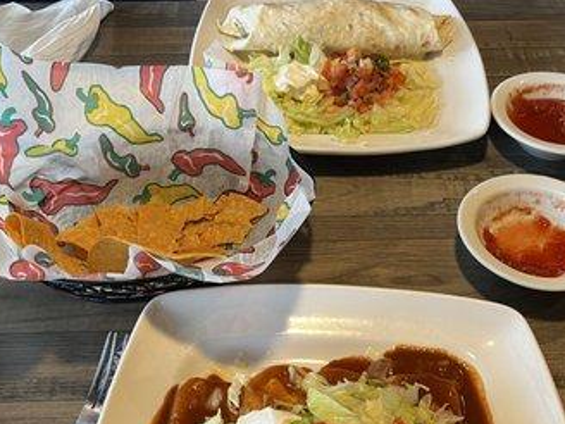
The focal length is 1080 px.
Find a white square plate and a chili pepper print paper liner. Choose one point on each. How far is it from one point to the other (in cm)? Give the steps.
White square plate: at (448, 66), depth ≈ 95.1 cm
Chili pepper print paper liner: at (126, 159), depth ≈ 79.2 cm
Offset in the image plane ≈ 27.6 cm
Depth offset = 95.1 - 79.2 = 15.9 cm
Distance = sqrt(offset in the image plane^2 + depth offset^2) = sqrt(27.6^2 + 15.9^2) = 31.9 cm
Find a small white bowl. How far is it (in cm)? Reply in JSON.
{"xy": [558, 212], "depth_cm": 80.2}
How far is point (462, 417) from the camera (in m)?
0.705
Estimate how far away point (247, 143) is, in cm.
78.2
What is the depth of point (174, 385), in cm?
72.0
